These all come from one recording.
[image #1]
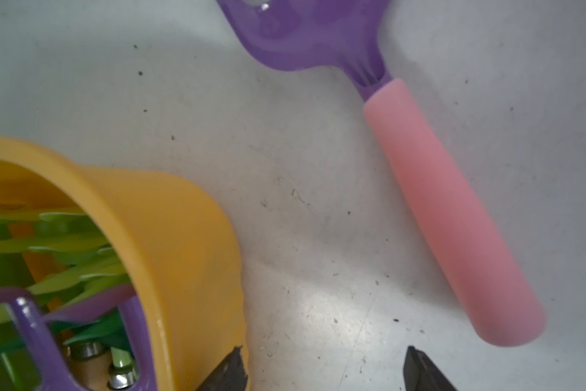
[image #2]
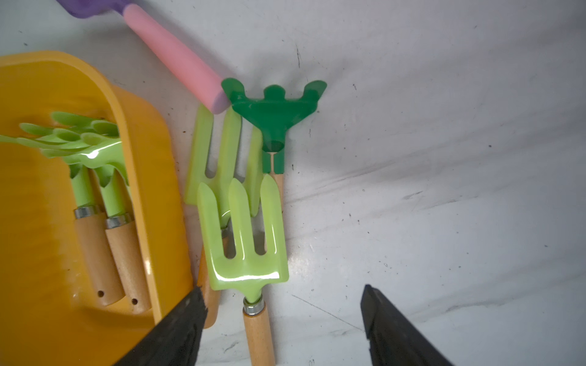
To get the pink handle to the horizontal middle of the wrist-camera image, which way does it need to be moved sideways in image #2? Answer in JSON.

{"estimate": "right"}

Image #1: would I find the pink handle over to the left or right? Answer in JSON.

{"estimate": "right"}

